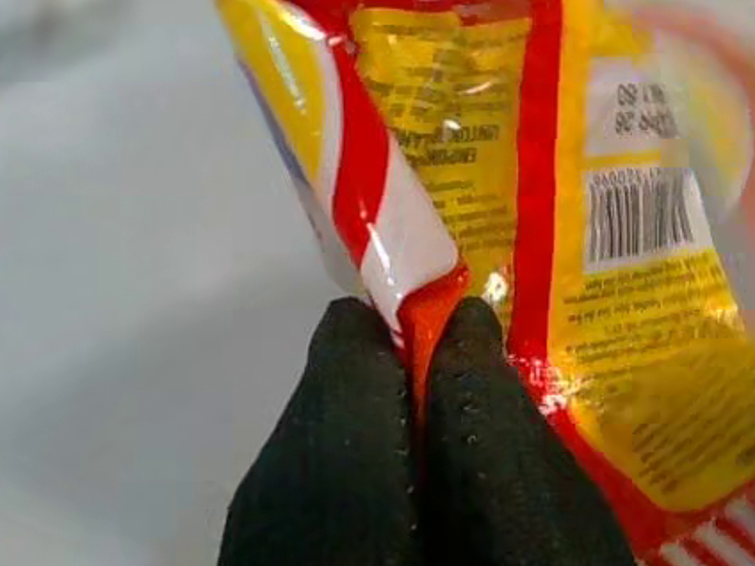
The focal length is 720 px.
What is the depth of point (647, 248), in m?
0.126
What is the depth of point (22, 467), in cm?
13.6
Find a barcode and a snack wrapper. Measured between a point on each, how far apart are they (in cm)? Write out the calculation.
Barcode: pixel (638, 205), depth ≈ 12.6 cm
Snack wrapper: pixel (593, 107), depth ≈ 12.5 cm
Offset across the image ≈ 1.9 cm
Depth offset = 12.6 − 12.5 = 0.1 cm
Straight-line distance = √(offset across the image² + depth offset²) = √(1.9² + 0.1²) = 1.9 cm
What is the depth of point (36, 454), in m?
0.138
